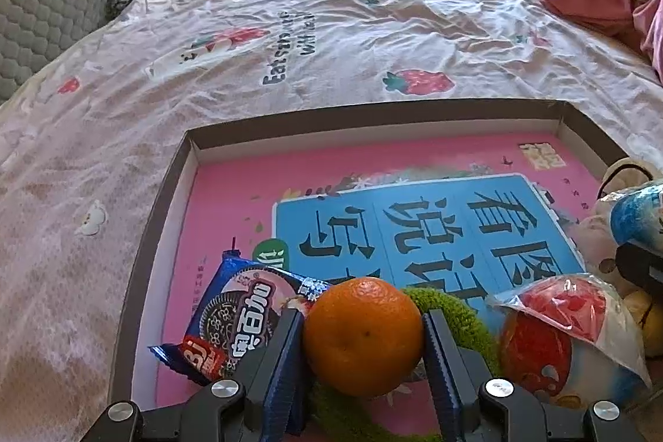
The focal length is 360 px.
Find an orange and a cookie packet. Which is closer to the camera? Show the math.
Orange: at (364, 332), depth: about 10.3 cm
Cookie packet: at (243, 303), depth: about 13.8 cm
Compare the depths: 10.3 < 13.8
Closer: orange
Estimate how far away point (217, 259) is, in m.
0.185
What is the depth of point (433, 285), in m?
0.173
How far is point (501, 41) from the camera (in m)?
0.441
